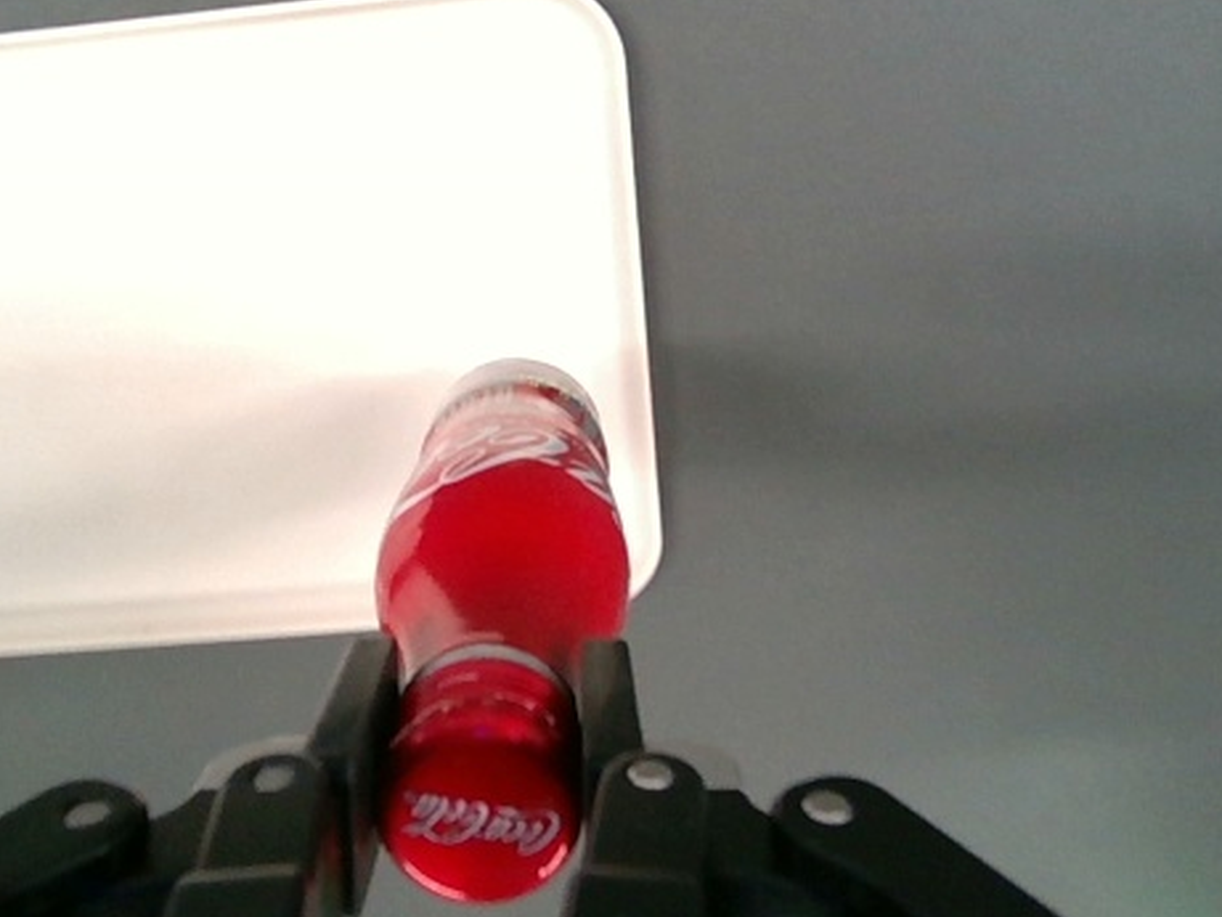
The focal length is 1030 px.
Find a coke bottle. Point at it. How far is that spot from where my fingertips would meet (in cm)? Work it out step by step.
Where the fingertips would meet: pixel (476, 696), depth ≈ 15.5 cm
Coke bottle: pixel (504, 557), depth ≈ 18.2 cm
Ahead = object depth − fingertip depth = 18.2 − 15.5 = 2.7 cm
Right of the fingertips ≈ 0.3 cm
Down from the fingertips ≈ -1.5 cm
Distance = √(ahead² + right² + down²) = √(2.7² + 0.3² + (-1.5)²) = 3.1 cm
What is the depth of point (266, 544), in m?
0.459
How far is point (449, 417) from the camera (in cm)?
26.8
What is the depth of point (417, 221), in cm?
41.6
